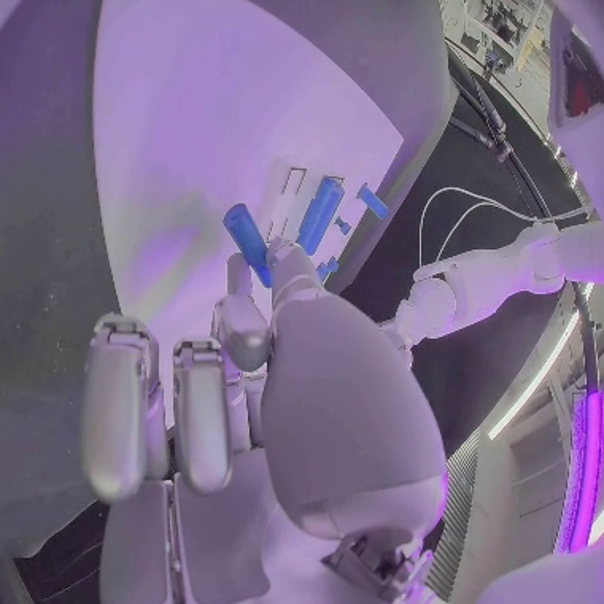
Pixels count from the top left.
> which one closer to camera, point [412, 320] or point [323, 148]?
From the camera's viewpoint, the closer of point [412, 320] and point [323, 148] is point [323, 148].
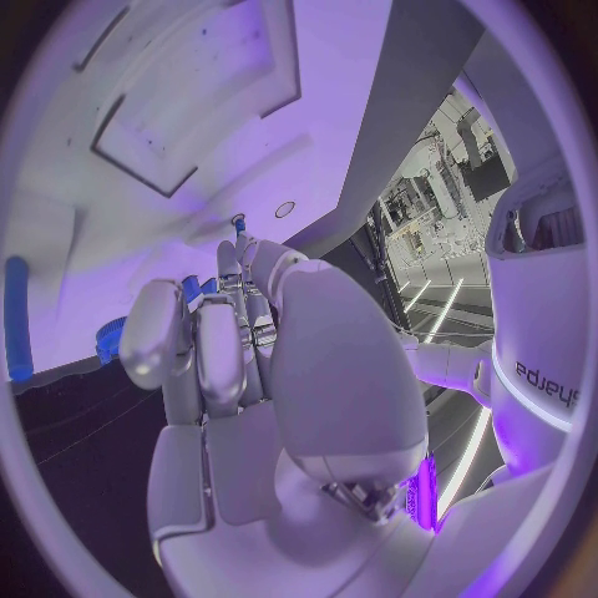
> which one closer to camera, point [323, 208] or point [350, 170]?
From the camera's viewpoint, the closer of point [323, 208] and point [350, 170] is point [350, 170].
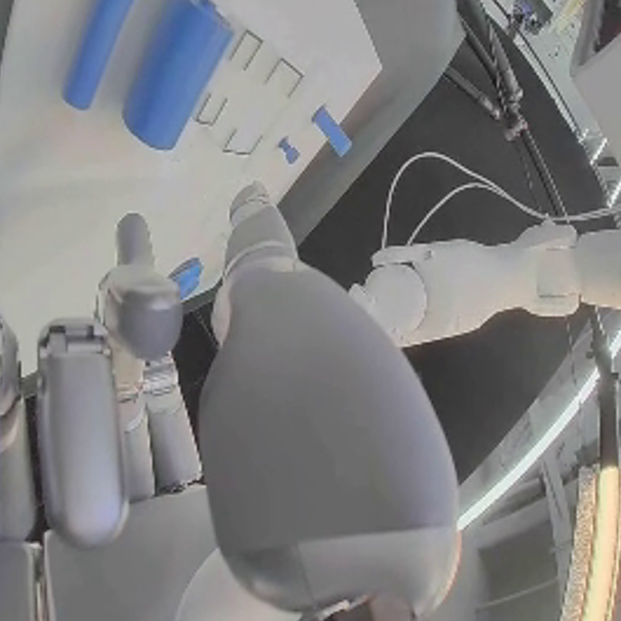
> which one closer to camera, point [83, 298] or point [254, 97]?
From the camera's viewpoint, the closer of point [83, 298] and point [254, 97] is point [254, 97].
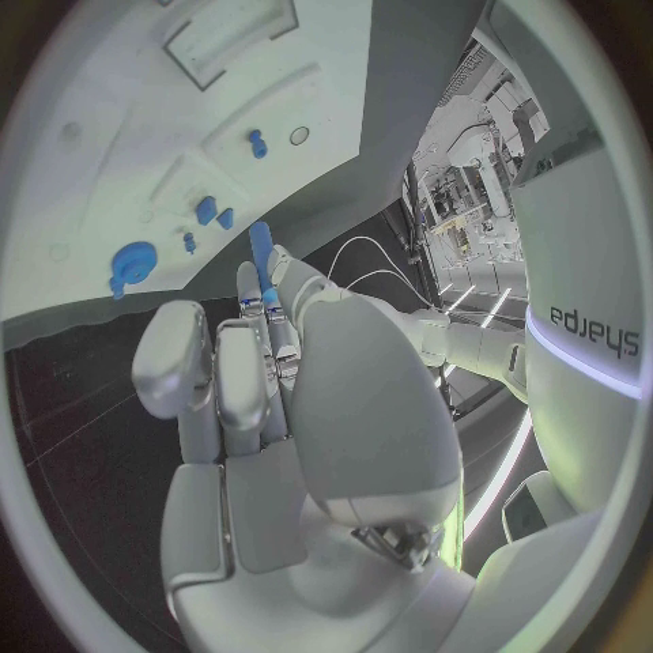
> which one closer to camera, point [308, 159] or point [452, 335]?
From the camera's viewpoint, the closer of point [308, 159] and point [452, 335] is point [308, 159].
